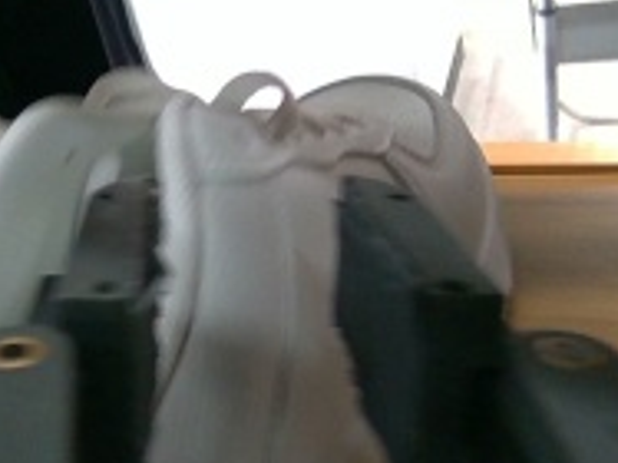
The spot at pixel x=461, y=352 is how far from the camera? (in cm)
7.8 cm.
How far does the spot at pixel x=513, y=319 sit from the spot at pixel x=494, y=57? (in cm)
232.2 cm.
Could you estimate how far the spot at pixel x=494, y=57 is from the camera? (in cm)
242.3 cm.
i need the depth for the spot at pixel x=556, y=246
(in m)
0.265 m.
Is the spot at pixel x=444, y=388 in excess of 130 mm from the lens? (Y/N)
N.
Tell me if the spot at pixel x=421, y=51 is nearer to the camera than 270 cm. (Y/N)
Y.
